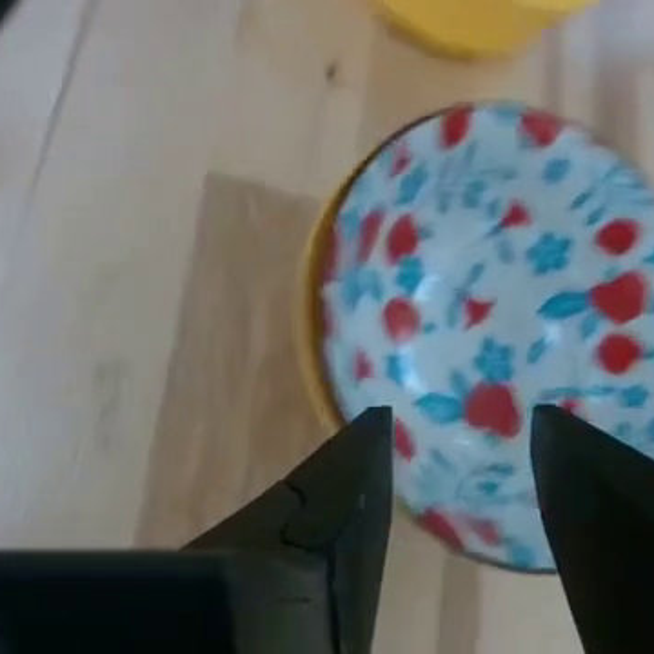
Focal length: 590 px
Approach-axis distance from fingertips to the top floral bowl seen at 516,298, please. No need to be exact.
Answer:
Around 4 in.
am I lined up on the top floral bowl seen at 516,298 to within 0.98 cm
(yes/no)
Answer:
No.
